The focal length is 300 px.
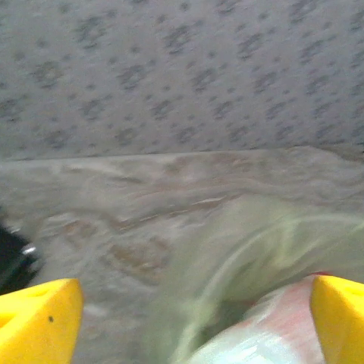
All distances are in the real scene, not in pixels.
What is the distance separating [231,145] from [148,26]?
1.072 feet

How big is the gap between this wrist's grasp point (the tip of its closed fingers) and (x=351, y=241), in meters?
0.186

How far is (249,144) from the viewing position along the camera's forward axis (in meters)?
0.662

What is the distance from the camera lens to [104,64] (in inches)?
16.51

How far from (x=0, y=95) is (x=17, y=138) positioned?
8.7cm

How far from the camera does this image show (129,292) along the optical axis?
43.0 cm

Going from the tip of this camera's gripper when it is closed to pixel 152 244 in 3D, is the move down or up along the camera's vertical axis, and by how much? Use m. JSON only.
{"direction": "down", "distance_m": 0.065}

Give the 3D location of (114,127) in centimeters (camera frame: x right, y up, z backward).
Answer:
(-11.7, 9.5, -52.3)

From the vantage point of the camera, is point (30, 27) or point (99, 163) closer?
point (30, 27)

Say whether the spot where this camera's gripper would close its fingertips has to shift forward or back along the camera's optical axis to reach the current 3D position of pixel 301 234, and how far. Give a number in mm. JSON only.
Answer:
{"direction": "forward", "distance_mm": 120}

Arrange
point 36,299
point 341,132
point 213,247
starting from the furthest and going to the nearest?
point 341,132, point 213,247, point 36,299

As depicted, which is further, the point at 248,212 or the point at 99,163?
the point at 99,163

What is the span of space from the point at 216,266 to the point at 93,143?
1.394 feet

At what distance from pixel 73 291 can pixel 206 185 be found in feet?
1.596

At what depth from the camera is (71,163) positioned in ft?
1.751

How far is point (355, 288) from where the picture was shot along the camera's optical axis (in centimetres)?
7.8

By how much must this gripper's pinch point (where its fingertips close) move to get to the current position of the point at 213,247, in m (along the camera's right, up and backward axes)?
(0.016, -0.005, -0.091)

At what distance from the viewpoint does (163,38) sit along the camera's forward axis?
1.334 ft

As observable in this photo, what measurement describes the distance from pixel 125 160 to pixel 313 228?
40.7 cm

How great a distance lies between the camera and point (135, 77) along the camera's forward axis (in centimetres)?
44.8

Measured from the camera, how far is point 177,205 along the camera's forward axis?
530mm

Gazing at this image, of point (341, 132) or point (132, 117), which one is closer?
point (132, 117)

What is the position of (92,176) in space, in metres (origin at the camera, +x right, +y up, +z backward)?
(-0.156, 0.010, -0.527)

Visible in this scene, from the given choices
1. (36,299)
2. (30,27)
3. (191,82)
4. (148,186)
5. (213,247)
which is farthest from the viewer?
(148,186)

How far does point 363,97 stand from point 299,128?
14.3cm

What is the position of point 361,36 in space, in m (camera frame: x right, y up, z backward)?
(0.299, 0.243, -0.481)

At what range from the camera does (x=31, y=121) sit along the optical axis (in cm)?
47.0
